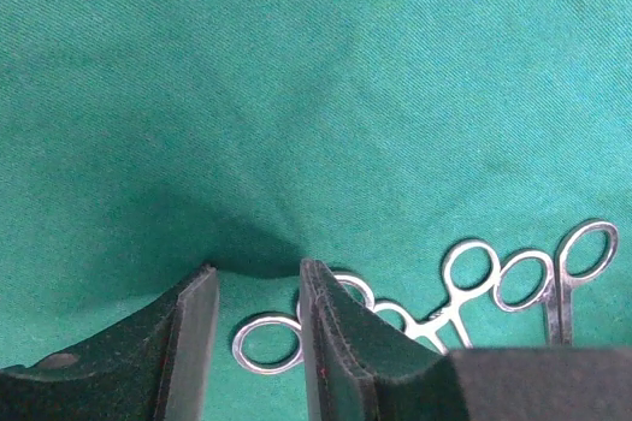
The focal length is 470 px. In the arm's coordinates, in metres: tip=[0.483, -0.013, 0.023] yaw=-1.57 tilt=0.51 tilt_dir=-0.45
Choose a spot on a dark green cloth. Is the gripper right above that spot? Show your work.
Dark green cloth: pixel (135, 98)
Where the gripper would land: (257, 270)
Offset right in the picture ~ -0.031 m
Offset up in the picture ~ 0.056 m
Picture right, in the arm's axes = (cos(yaw), sin(yaw)) = (cos(-1.57), sin(-1.57)) = (0.001, -1.000)
Picture up, in the arm's axes = (-sin(yaw), cos(yaw)) = (1.000, 0.001)
Move = offset right * picture right + offset up * picture up = -0.031 * (0.001, -1.000) + 0.056 * (1.000, 0.001) = (0.056, 0.031) m
Target = tip + move = (0.483, -0.013) + (0.056, 0.031) = (0.539, 0.018) m
Distance to move = sqrt(0.056**2 + 0.031**2) = 0.064 m
Lined up (within 0.02 m)? 0.064 >= 0.02, so no
